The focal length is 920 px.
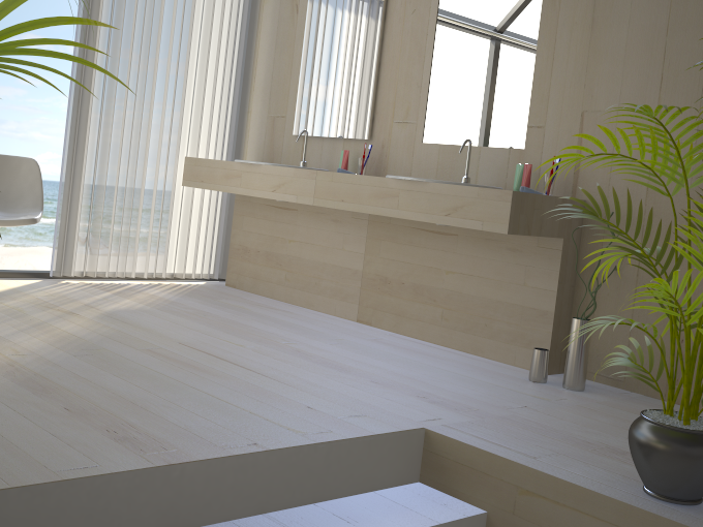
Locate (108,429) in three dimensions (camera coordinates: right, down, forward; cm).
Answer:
(-65, 44, 248)

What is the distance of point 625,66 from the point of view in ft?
12.8

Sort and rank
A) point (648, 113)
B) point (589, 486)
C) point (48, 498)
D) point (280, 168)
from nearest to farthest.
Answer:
point (48, 498), point (648, 113), point (589, 486), point (280, 168)

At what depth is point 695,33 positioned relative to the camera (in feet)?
12.1

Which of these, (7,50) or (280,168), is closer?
(7,50)

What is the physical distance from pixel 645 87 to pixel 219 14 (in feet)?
9.04

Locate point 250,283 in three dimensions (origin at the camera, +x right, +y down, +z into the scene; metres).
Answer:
(-0.61, 0.12, 5.56)

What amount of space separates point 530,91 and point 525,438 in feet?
6.36

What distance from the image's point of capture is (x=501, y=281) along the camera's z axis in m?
4.19

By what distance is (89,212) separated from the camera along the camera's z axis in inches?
201

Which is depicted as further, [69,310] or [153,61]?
[153,61]

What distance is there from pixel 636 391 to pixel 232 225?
279 cm

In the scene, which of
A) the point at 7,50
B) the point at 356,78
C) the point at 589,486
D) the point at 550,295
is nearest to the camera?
the point at 7,50

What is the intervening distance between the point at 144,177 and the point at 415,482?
3039mm

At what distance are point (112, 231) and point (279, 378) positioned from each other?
2266mm

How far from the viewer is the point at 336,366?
3.67 m

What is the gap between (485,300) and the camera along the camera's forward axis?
168 inches

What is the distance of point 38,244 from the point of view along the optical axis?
49.0ft

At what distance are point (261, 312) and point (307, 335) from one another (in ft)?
1.95

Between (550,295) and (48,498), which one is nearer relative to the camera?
(48,498)

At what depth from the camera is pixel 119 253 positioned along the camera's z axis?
533cm

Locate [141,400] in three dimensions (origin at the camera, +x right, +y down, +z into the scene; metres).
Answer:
(-0.64, 0.42, 2.81)

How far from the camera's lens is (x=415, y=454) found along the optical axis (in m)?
2.87
